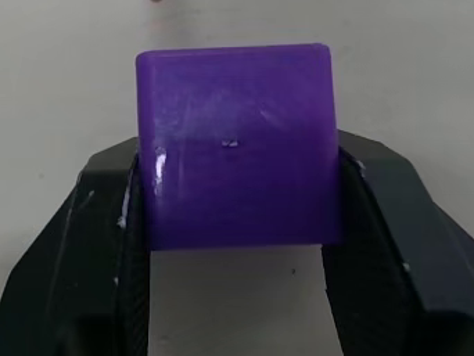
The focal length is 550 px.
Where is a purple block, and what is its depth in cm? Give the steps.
Location: (237, 126)
Endpoints: (140, 151), (337, 143)
Span in the image = √((337 - 140)² + (151 - 143)²) = 197 px
Physical span ≈ 2.9 cm
Depth = focal length × physical span / span in the image = 550 × 2.9 / 197 = 8.1 cm
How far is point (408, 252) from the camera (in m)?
0.062
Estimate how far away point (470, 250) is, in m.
0.063
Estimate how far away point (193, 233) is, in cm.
7.6
